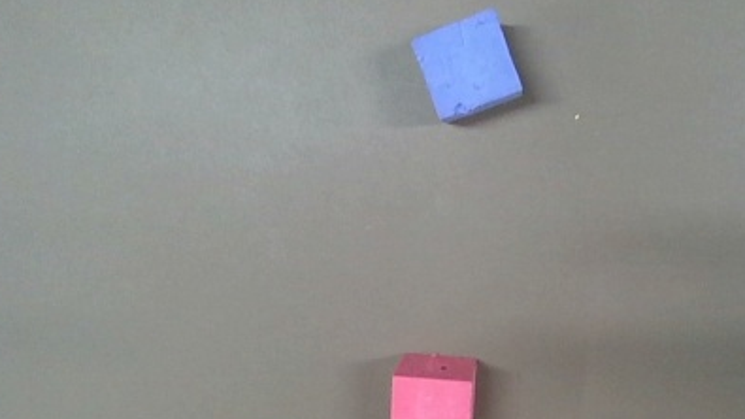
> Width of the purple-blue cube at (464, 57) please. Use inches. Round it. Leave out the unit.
2
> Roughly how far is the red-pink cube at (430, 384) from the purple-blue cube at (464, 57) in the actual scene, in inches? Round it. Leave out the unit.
9
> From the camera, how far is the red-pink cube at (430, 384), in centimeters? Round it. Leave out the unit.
54
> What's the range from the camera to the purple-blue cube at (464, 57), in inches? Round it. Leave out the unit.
20
